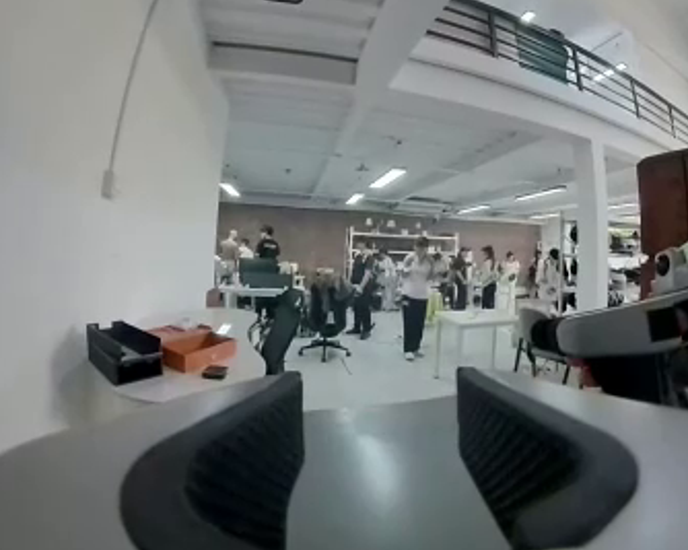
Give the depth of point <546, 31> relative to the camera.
235.4 centimetres, roughly.

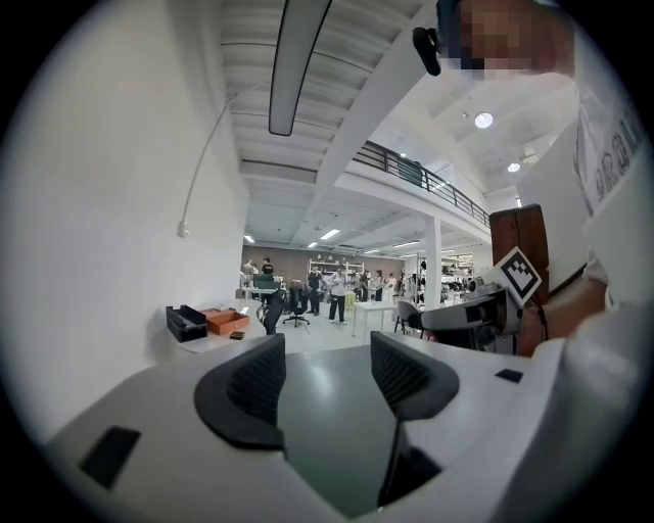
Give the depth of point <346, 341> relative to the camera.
279.8 centimetres, roughly.

